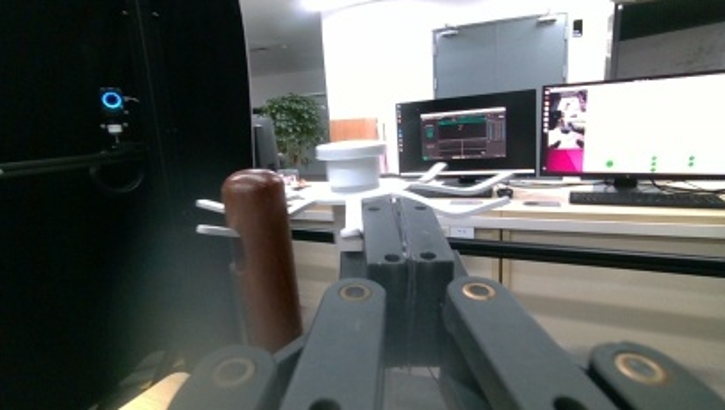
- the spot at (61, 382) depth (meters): 1.3
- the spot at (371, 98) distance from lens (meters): 4.7
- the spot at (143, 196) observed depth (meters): 1.5
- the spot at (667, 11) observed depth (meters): 3.2
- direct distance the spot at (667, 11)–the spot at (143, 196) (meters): 4.1
